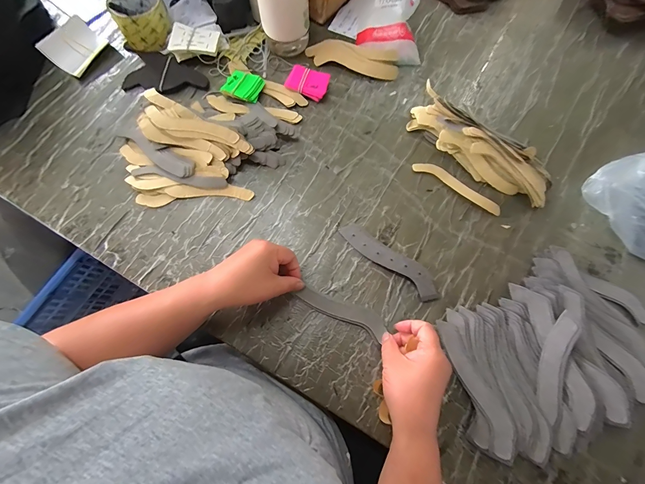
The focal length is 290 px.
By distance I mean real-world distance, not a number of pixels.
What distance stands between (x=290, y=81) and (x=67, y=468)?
536 mm

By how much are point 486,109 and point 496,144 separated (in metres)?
0.12

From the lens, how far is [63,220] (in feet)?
1.43

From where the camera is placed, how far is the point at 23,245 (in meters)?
0.63

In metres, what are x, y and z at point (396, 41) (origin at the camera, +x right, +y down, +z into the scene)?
(0.132, -0.356, 0.515)

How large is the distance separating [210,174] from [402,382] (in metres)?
0.39

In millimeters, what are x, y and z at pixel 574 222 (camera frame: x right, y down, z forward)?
(384, -30, 441)

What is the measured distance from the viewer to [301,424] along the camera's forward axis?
0.34 meters

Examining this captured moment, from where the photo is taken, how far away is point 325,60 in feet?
1.72

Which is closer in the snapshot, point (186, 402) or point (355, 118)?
point (186, 402)

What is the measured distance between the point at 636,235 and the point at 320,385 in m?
0.48

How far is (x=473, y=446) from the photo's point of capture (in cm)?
34.8

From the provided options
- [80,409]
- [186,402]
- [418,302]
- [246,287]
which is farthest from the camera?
[418,302]

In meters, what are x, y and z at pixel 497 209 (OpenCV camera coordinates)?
(0.270, -0.051, 0.447)

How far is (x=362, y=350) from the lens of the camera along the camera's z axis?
15.03 inches

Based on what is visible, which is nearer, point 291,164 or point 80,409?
point 80,409

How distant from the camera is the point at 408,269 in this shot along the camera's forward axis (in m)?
0.41

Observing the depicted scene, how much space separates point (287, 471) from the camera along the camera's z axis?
23.2 centimetres

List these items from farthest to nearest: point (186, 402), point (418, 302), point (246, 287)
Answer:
point (418, 302) → point (246, 287) → point (186, 402)

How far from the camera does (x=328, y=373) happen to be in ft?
1.23

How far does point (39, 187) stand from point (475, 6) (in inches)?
32.80

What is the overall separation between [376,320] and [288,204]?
213 mm

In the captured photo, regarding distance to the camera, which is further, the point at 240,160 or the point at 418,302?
the point at 240,160
